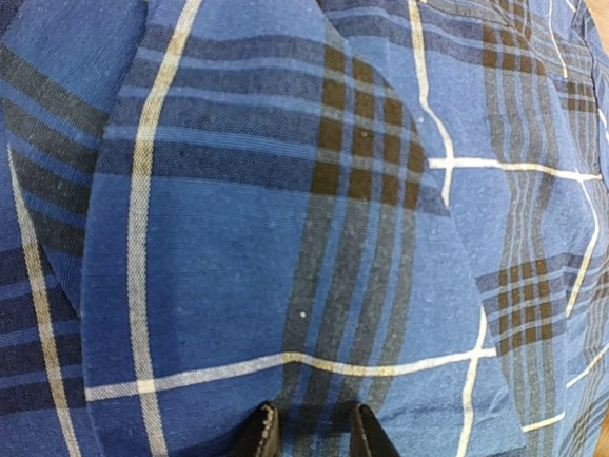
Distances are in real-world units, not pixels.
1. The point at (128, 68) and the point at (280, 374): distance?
approx 8 cm
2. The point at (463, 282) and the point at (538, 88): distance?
approx 10 cm
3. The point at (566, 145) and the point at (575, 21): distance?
approx 13 cm
